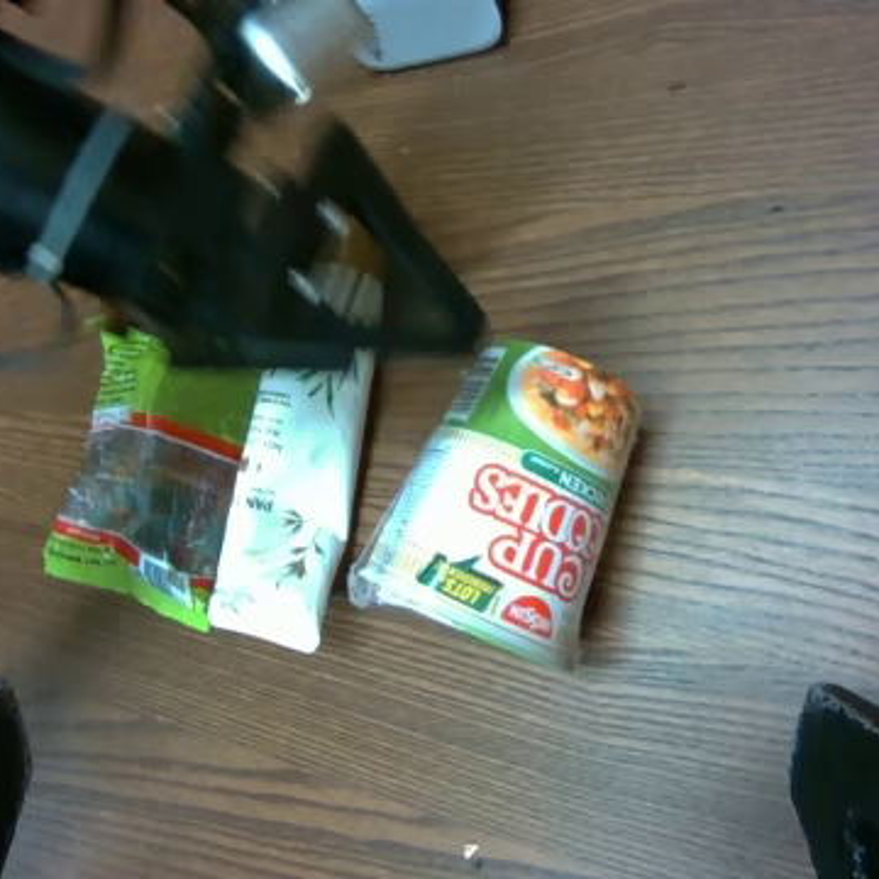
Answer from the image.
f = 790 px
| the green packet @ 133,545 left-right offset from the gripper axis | left 14.8 centimetres |
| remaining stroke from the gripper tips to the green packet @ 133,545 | 28.8 centimetres |
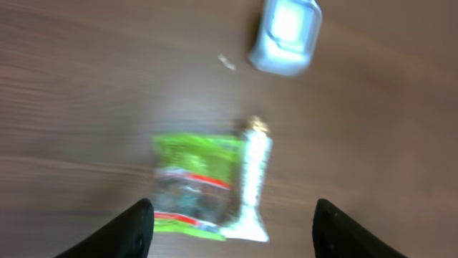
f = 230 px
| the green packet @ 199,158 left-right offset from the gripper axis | left 4.9 centimetres |
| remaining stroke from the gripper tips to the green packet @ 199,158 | 24.8 centimetres |
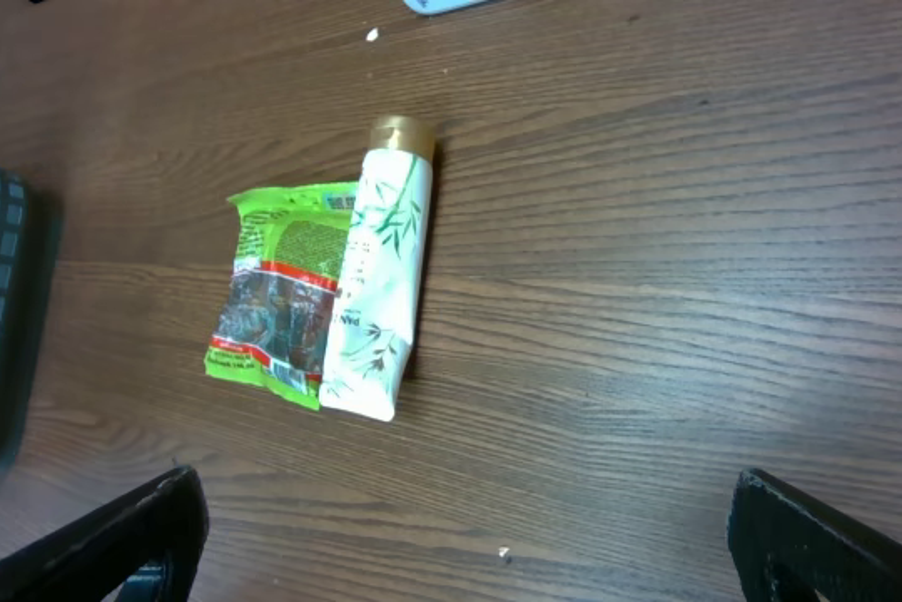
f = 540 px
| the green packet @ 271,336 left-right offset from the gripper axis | left 15.1 centimetres |
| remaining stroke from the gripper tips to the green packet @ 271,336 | 29.4 centimetres |
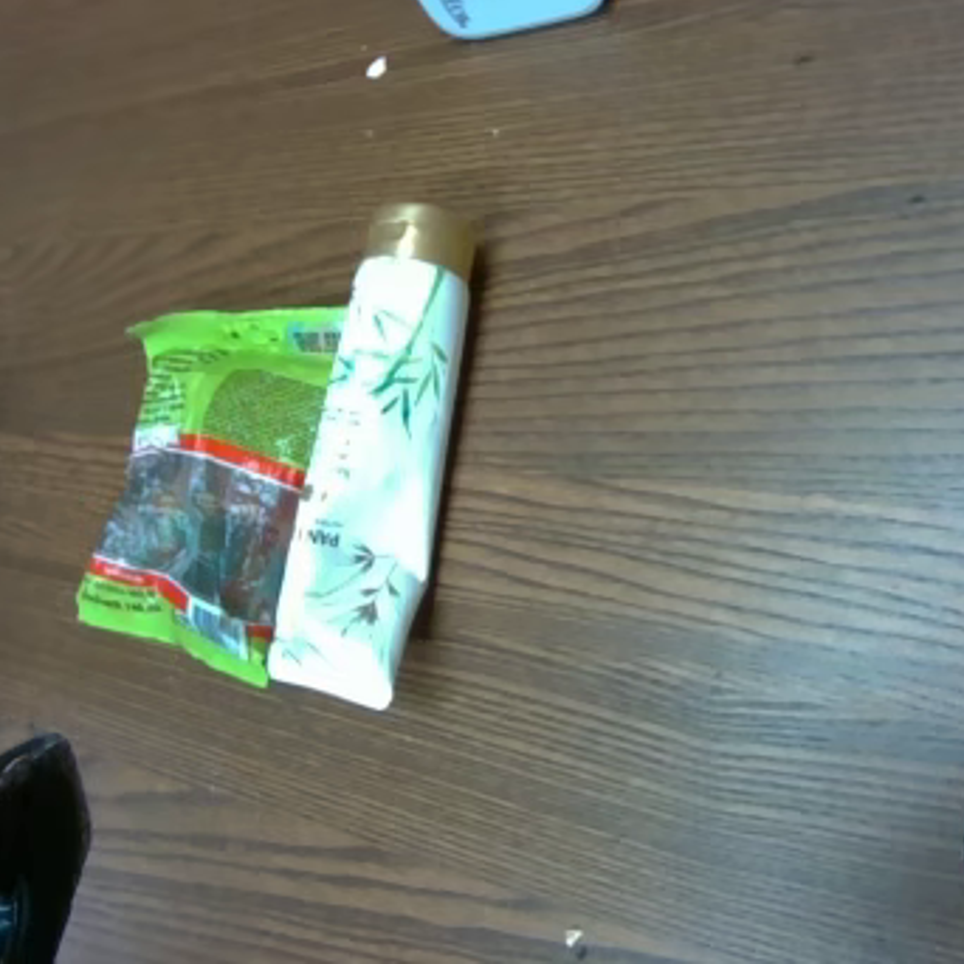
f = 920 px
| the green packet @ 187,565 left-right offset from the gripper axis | left 15.6 centimetres |
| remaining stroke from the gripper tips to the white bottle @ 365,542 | 24.8 centimetres |
